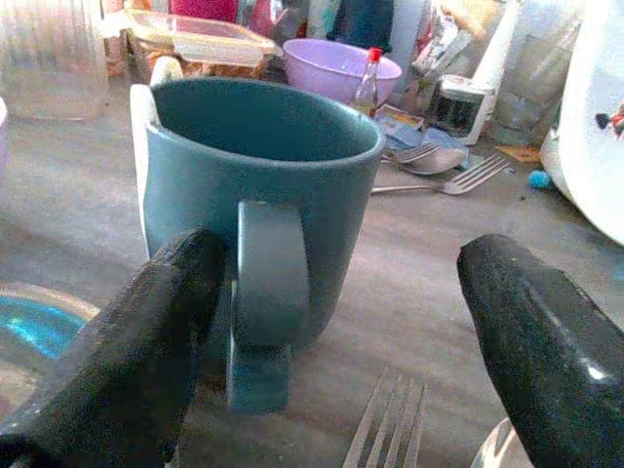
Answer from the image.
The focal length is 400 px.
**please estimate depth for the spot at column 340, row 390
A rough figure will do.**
14 cm

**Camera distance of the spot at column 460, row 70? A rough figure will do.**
48 cm

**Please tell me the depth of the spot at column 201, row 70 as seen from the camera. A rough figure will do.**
37 cm

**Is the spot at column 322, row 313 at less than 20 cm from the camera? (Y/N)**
Y

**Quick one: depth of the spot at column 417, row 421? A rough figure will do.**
14 cm

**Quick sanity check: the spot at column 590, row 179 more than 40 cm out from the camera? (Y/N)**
N

